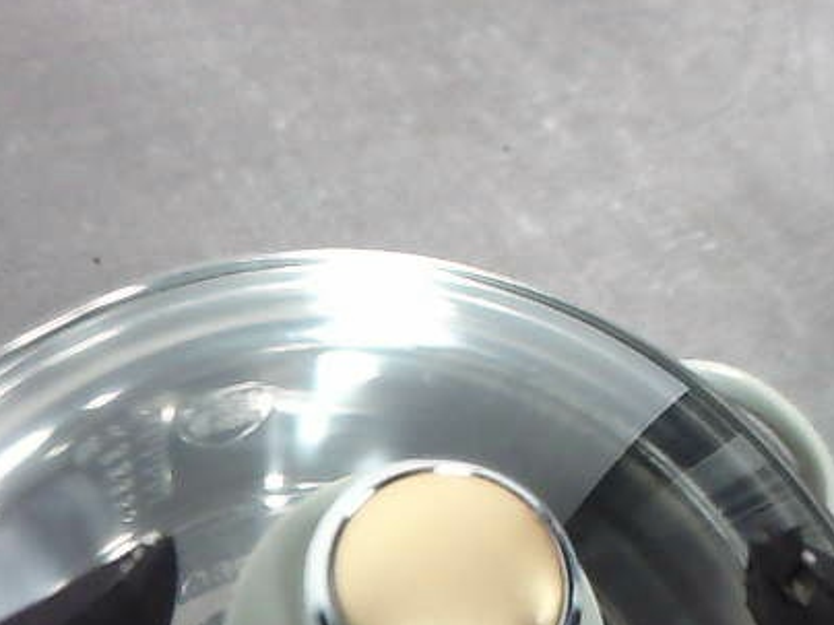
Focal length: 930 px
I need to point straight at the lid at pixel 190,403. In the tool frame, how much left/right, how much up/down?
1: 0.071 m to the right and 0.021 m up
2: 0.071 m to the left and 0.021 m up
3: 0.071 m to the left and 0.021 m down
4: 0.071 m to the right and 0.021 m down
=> 3: 0.071 m to the left and 0.021 m down
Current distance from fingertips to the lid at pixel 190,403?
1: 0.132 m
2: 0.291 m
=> 1: 0.132 m
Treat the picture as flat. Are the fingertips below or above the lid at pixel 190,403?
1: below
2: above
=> 1: below
